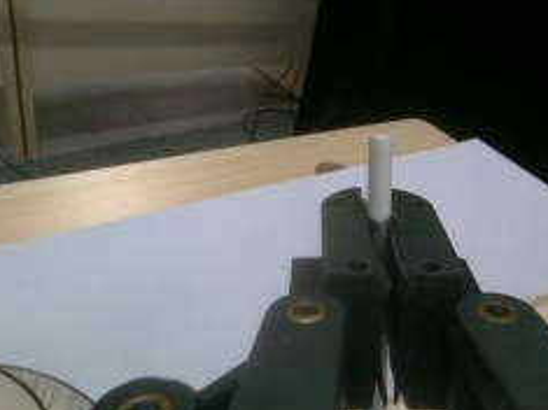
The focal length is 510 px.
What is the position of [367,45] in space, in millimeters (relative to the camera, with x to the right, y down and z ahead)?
(278, -475, 1477)

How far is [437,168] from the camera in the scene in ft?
1.935

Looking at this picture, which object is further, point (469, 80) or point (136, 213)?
point (469, 80)

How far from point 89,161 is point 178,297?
1377 mm

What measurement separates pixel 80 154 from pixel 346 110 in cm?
85.0

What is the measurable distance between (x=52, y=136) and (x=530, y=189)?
1498mm

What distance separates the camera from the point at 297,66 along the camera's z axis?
88.56 inches

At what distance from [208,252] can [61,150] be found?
54.84 inches

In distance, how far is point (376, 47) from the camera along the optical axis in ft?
4.866

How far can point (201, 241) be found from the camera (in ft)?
1.362

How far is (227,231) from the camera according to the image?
0.432 meters

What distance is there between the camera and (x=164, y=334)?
0.340 m

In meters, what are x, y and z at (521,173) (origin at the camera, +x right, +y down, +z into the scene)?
(0.320, -0.041, 0.626)

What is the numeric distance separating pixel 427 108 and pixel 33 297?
4.026ft

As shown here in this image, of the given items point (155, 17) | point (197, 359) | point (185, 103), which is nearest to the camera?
point (197, 359)

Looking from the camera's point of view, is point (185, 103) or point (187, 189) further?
point (185, 103)

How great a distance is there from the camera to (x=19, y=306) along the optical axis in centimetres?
33.6

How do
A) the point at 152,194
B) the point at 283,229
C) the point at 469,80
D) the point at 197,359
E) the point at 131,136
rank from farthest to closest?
the point at 131,136
the point at 469,80
the point at 152,194
the point at 283,229
the point at 197,359

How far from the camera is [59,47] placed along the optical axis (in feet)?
4.602

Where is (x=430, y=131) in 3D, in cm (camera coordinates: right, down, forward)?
(22.8, -10.7, 71.9)

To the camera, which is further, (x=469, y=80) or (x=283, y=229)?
(x=469, y=80)

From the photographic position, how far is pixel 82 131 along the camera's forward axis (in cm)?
173.1

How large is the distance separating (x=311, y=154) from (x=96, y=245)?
0.290 metres
